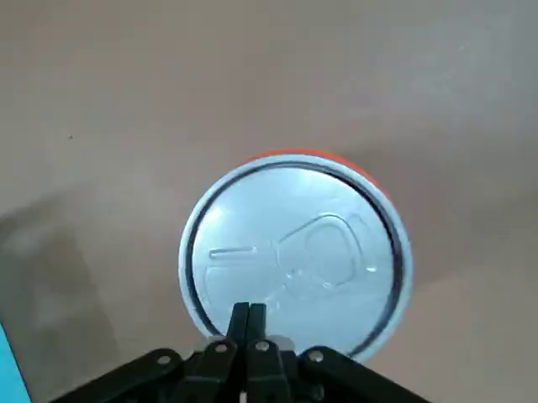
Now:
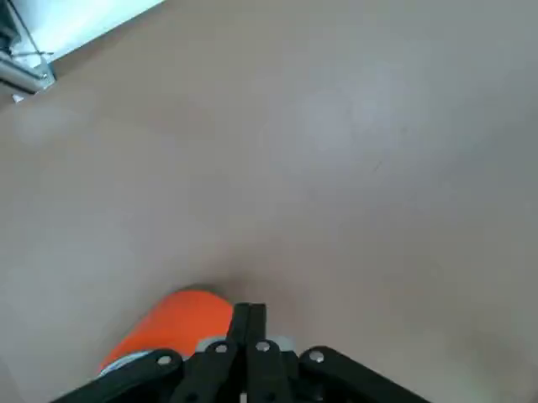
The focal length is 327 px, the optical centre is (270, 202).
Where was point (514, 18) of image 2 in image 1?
out of view
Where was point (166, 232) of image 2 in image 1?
[288, 82]
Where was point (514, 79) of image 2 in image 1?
out of view
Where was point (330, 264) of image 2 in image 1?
[515, 145]
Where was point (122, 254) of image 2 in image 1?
[227, 107]
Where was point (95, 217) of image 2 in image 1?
[198, 55]
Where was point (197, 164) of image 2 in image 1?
out of view
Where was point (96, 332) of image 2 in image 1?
[183, 204]
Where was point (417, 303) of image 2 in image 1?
out of view
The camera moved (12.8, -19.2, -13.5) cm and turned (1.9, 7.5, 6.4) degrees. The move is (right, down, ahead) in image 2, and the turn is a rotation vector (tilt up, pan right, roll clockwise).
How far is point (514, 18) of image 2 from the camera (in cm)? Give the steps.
Same point in image 1: out of view, so can't triangulate
Depth by eye: about 54.4 cm
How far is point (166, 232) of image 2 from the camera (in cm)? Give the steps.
Same point in image 1: (288, 82)
Lens distortion: small
With the camera's turn undone = (288, 82) rotated by (-1.9, -7.5, -6.4) degrees = (232, 95)
Shift in y = 95 - 232 = -137 px
Pixels from centre = 95 - 202 = -107 px
Depth = (focal length * move down - pixels from centre * move ahead) / shift = (327 * (-19.2) - (-107) * (-13.5)) / (-137) = (-6278.4 - 1444.5) / (-137) = -7722.9 / (-137) = 56.4 cm
